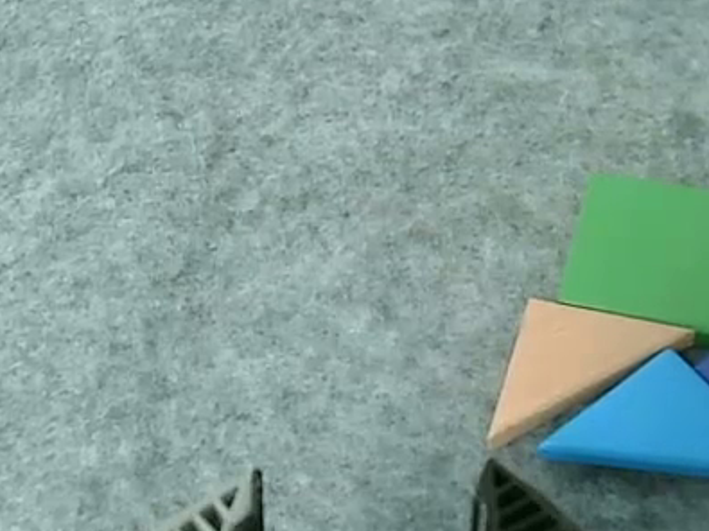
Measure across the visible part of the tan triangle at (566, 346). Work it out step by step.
Actual size ≈ 2.2 cm
Endpoints: (540, 300), (594, 395)
Size in pixels = √((594 − 540)² + (395 − 300)²) = 109 px
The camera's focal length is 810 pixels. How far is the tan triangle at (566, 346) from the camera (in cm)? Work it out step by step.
Depth = focal length × actual size ÷ size in pixels = 810 × 2.2 ÷ 109 = 16.3 cm
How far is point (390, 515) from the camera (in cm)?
16.5
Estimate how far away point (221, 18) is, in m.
0.232
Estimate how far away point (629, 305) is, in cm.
16.3
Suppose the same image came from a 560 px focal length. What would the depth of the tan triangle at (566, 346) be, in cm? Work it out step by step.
Depth = focal length × actual size ÷ size in pixels = 560 × 2.2 ÷ 109 = 11.3 cm
